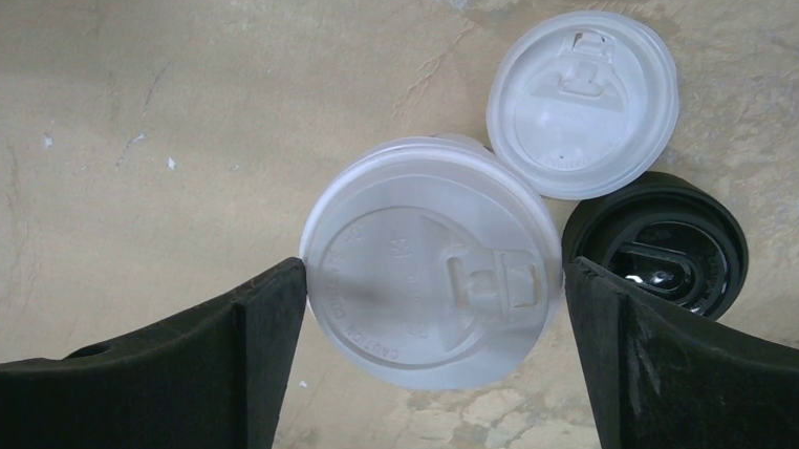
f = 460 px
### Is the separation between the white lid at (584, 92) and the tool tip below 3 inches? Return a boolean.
False

